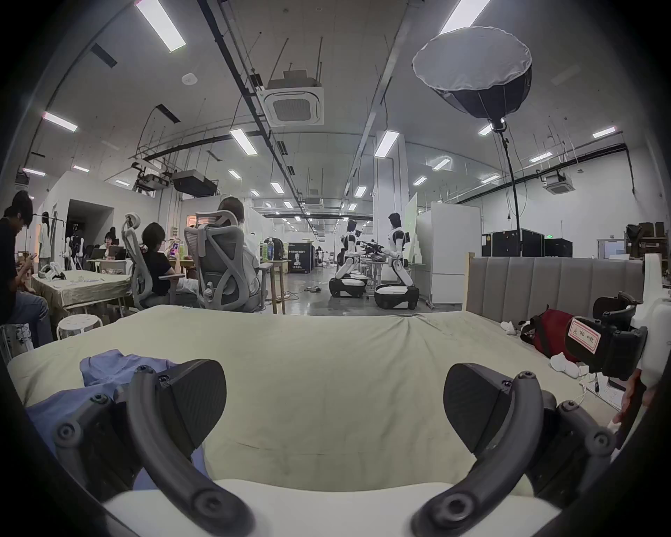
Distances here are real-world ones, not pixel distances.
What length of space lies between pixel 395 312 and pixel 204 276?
2.508 metres

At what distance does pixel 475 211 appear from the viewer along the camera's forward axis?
9.394ft

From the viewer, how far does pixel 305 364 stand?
53.6 centimetres

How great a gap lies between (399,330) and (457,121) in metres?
6.455

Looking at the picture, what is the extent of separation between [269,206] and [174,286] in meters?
6.999

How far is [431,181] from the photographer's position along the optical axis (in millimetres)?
6453

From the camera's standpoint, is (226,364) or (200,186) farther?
(200,186)

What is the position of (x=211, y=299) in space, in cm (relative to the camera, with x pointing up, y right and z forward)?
(-20.8, -86.5, 119.5)

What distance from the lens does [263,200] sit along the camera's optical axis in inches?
295.52

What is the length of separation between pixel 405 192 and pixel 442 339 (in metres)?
6.033

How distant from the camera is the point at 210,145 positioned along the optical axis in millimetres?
5128

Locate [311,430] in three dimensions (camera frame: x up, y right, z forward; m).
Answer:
(-0.298, -0.045, 0.285)

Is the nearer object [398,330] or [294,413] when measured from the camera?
[294,413]

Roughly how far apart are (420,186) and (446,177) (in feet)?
4.103

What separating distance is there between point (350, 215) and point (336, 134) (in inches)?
121.93

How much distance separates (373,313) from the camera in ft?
9.383

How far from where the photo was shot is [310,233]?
25.396 ft

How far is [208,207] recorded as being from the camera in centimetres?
599.1

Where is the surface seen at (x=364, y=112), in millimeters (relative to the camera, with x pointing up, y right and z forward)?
(4291, 767, 4322)

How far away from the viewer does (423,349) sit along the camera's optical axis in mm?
626

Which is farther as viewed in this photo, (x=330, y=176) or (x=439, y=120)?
(x=330, y=176)

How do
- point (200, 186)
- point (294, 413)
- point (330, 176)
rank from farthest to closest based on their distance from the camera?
point (330, 176), point (200, 186), point (294, 413)

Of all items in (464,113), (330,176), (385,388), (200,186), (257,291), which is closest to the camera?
(385,388)
